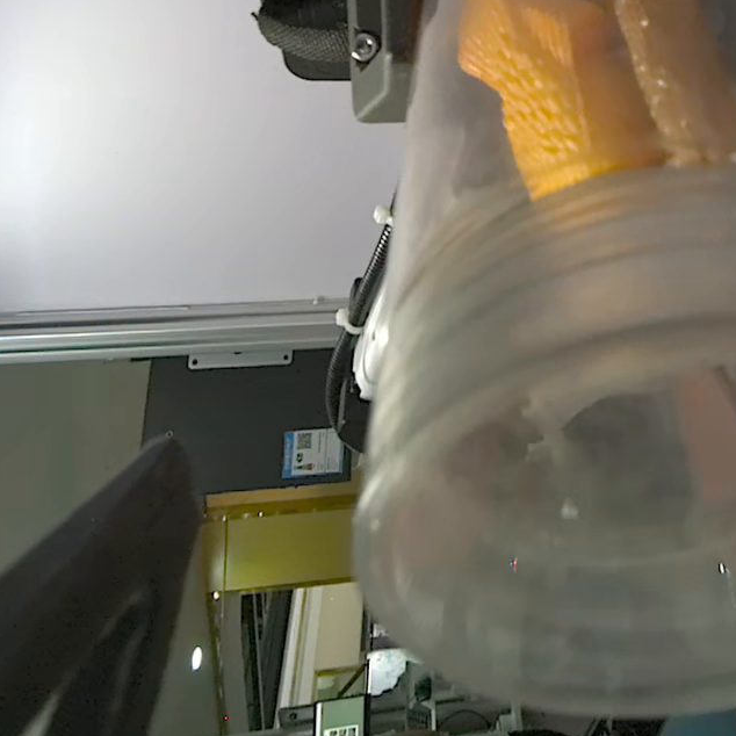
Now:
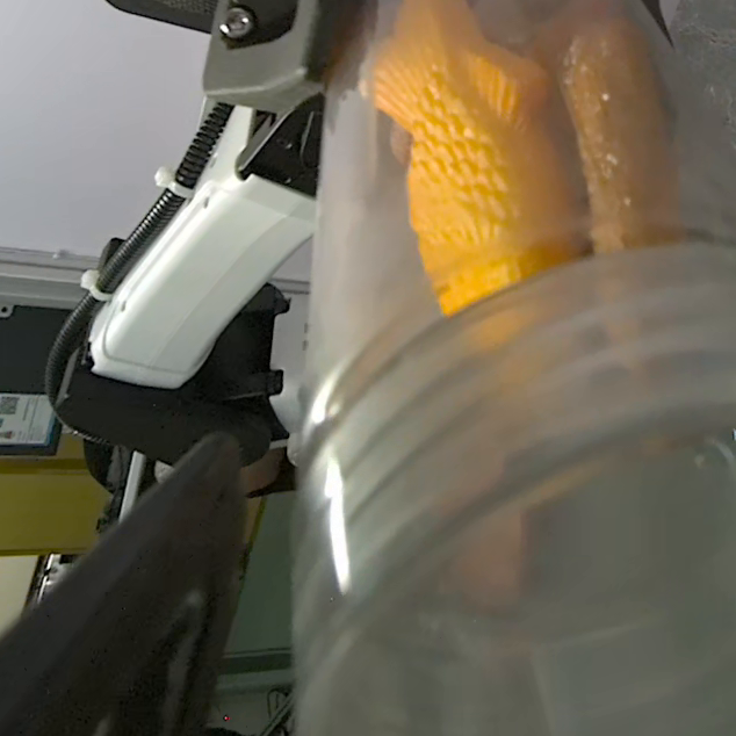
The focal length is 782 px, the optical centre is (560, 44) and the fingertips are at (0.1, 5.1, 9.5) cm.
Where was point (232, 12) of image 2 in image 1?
[359, 38]
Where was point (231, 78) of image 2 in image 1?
[366, 96]
